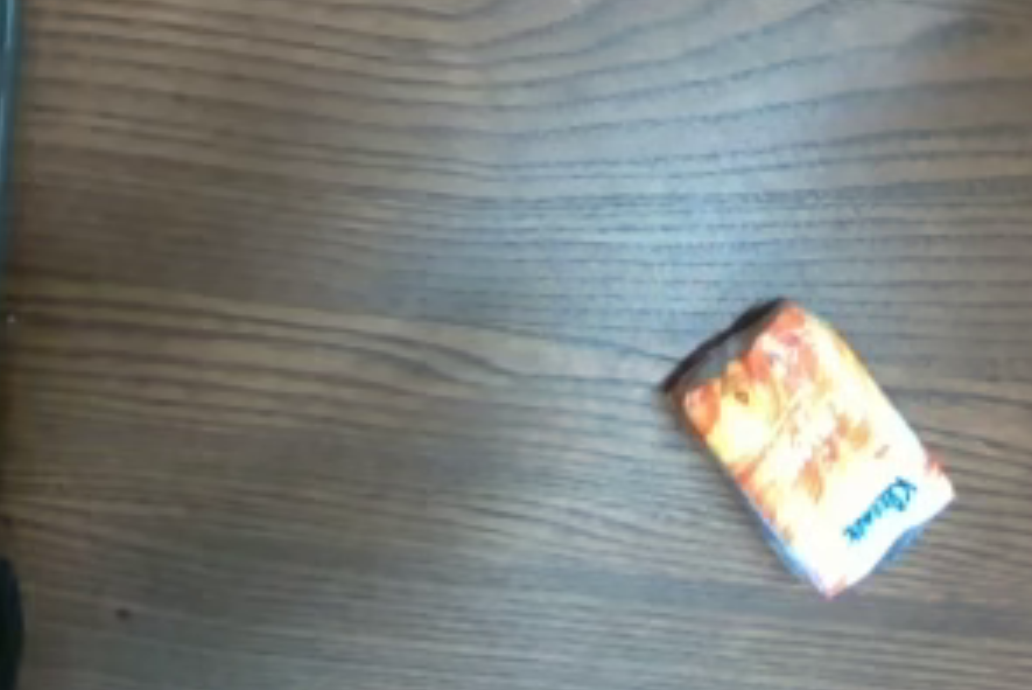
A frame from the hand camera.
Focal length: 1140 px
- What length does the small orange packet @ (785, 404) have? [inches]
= 3.2
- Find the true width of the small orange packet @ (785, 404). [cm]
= 5.1
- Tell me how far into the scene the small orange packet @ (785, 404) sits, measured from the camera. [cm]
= 33.6
